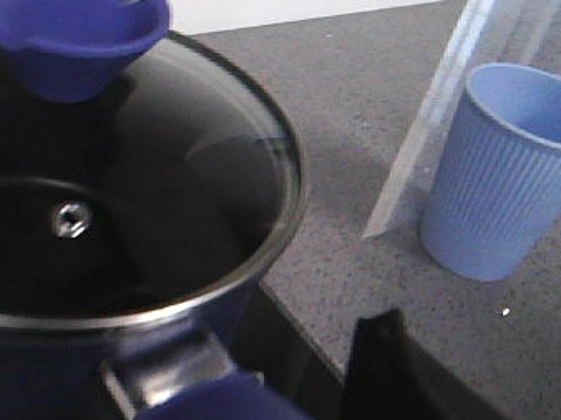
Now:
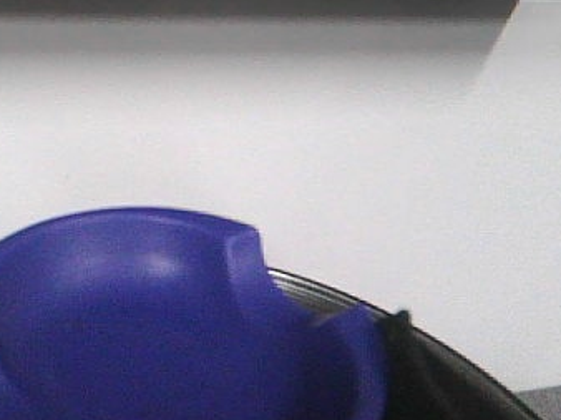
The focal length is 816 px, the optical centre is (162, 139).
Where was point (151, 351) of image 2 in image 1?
moved
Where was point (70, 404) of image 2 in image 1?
moved
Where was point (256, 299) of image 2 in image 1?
moved
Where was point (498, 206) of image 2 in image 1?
out of view
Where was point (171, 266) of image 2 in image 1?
moved
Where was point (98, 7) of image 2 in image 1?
out of view
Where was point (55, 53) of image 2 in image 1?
out of view
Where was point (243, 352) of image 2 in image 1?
moved
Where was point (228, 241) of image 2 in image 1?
moved
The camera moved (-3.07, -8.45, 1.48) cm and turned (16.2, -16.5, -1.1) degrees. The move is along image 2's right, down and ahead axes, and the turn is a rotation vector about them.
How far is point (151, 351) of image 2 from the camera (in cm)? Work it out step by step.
In image 1: it moved, so can't triangulate
Estimated depth ≈ 12.0 cm
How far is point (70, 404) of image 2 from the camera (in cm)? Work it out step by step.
In image 1: it moved, so can't triangulate
Estimated depth ≈ 11.0 cm
